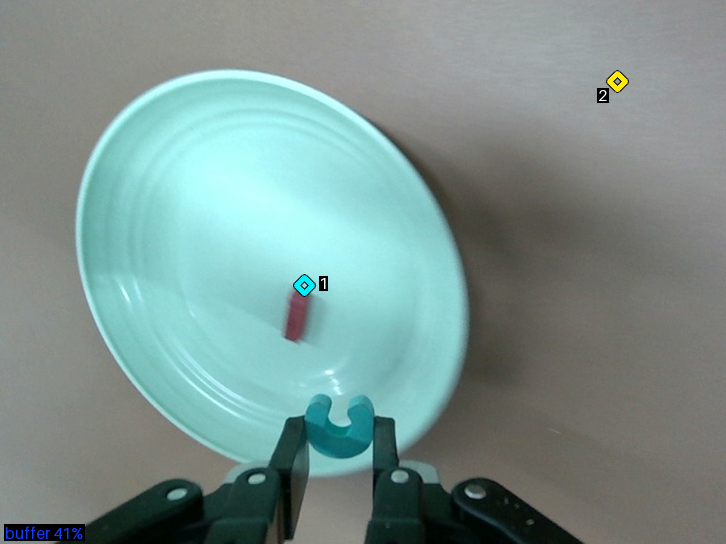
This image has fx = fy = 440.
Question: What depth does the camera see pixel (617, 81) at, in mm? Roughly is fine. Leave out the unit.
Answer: 155

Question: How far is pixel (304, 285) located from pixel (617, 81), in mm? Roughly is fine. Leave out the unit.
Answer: 152

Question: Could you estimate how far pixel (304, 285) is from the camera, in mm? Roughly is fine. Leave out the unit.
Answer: 213

